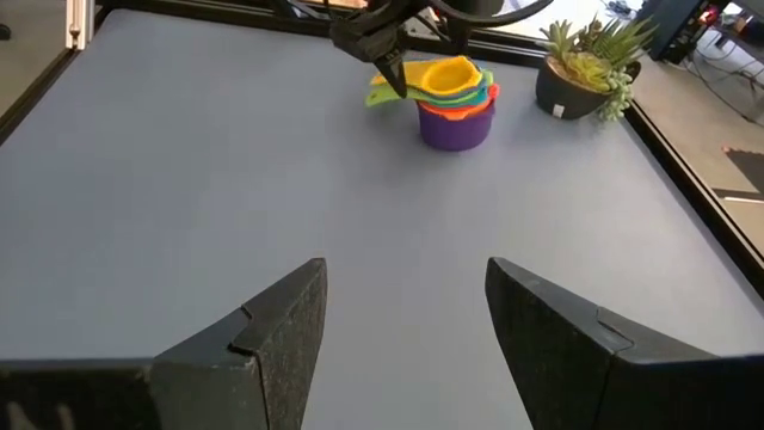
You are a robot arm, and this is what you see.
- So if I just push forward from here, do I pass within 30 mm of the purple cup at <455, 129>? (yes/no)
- no
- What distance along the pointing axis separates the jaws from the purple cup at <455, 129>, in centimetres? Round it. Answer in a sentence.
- Along where the gripper points, the separation between its tips and the purple cup at <455, 129> is 31 cm.
